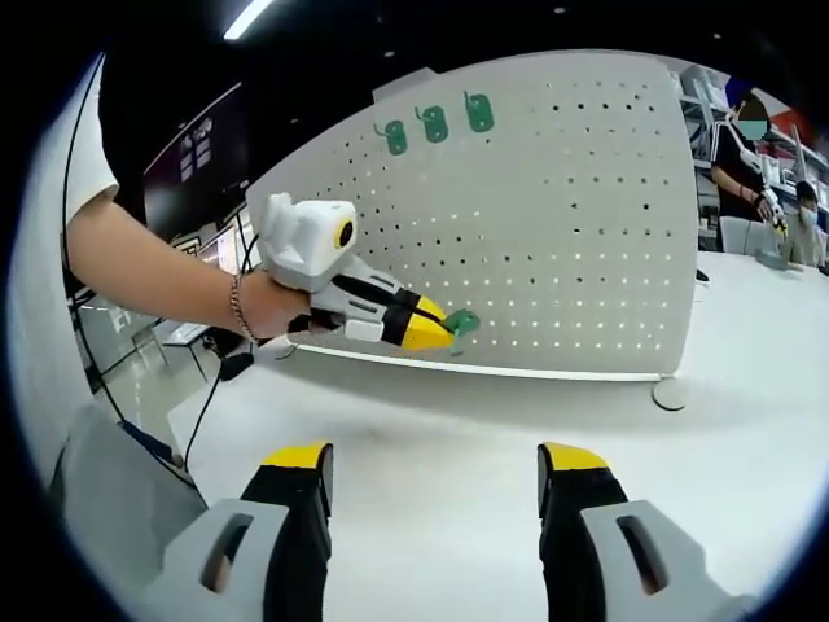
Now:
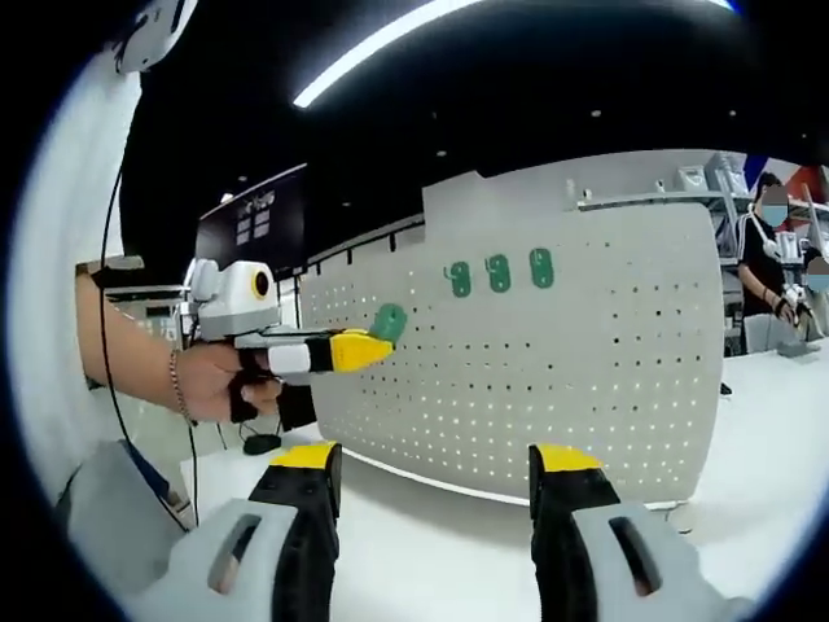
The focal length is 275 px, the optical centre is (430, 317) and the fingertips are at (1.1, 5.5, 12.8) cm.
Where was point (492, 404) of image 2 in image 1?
[449, 281]
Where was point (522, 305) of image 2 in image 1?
[464, 156]
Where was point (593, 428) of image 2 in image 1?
[558, 301]
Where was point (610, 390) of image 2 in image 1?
[572, 260]
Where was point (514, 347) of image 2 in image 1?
[464, 216]
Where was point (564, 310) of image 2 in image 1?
[509, 157]
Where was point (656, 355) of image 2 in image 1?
[620, 223]
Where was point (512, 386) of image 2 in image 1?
[466, 260]
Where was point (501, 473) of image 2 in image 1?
[470, 348]
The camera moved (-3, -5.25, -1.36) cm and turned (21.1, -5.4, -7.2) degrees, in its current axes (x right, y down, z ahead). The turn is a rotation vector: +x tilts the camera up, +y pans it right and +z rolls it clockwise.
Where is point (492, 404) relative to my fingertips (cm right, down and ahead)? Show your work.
Same point in image 1: (449, 281)
Lens distortion: too large to triangulate
Depth ≈ 32.9 cm
Right of the camera ≈ 7.8 cm
Down from the camera ≈ 11.0 cm
Offset = (right, down, depth) − fingertips = (7.8, 11.0, 32.9) − (1.1, 5.5, 12.8) = (6.7, 5.5, 20.1) cm
Would closing now pinch that exact spot? no
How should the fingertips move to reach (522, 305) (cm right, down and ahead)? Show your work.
Same point in image 1: (464, 156)
Lens distortion: too large to triangulate
Depth ≈ 30.2 cm
Right of the camera ≈ 10.5 cm
Down from the camera ≈ -1.4 cm
Offset = (right, down, depth) − fingertips = (10.5, -1.4, 30.2) − (1.1, 5.5, 12.8) = (9.4, -6.9, 17.4) cm
Would closing now pinch that exact spot? no
